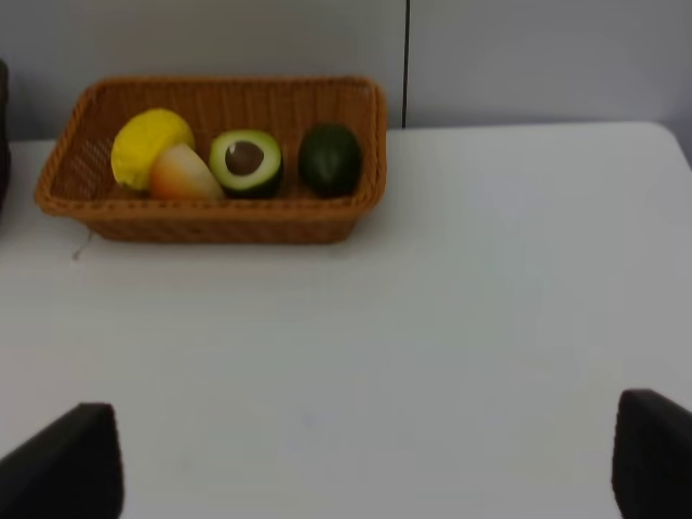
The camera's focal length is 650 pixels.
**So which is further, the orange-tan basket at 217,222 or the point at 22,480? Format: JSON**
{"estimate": "orange-tan basket at 217,222"}

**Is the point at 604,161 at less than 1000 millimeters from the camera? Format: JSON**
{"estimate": true}

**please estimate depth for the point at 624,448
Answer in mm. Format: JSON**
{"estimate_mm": 115}

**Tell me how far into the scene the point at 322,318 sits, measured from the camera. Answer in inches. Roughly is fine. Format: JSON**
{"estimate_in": 22}

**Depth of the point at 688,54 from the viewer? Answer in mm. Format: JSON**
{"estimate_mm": 687}

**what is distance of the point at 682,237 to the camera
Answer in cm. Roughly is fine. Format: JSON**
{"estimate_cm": 61}

